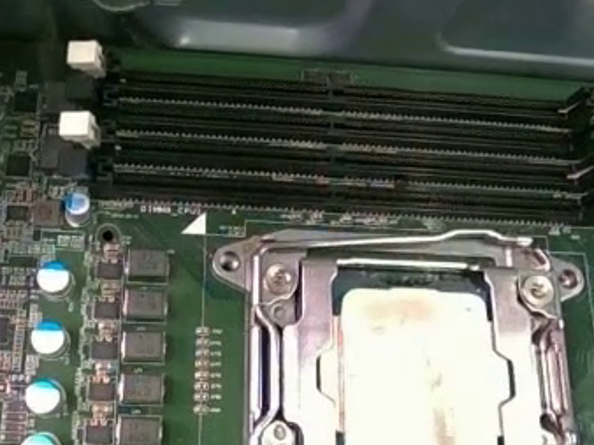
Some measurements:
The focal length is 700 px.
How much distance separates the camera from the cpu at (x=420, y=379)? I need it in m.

The camera sees the cpu at (x=420, y=379) at a depth of 0.18 m.

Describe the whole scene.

The photo looks down on a green circuit board with a processor held in a metal socket frame. Several long black memory slots run across the board above it, and small electronic components line the left side. A dark surface is visible along the top edge.

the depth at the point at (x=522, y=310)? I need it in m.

Along the camera's viewing axis, the point at (x=522, y=310) is 0.19 m out.

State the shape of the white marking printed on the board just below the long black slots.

It is a triangle.

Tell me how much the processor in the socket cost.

I can't tell what the processor cost from a photo.

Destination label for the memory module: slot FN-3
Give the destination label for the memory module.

Slot FN-3

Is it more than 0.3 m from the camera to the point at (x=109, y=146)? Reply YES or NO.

NO.

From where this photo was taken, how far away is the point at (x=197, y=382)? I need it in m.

The camera sees the point at (x=197, y=382) at a depth of 0.18 m.

